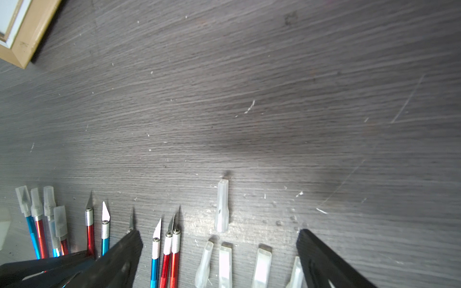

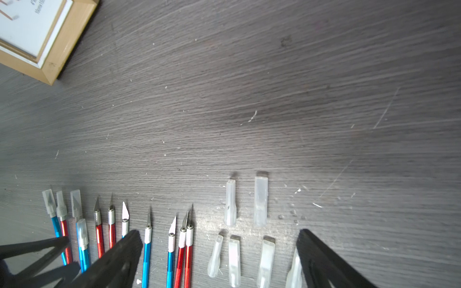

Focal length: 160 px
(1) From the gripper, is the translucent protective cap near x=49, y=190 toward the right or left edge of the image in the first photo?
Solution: Left.
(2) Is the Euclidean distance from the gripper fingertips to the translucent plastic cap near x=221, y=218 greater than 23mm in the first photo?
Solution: Yes.
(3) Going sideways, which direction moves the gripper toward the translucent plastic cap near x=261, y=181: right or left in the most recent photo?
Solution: Right.
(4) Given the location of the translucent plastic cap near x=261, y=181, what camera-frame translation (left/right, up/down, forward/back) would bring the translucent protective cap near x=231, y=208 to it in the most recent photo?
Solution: Right: 28mm, up: 27mm, back: 10mm.
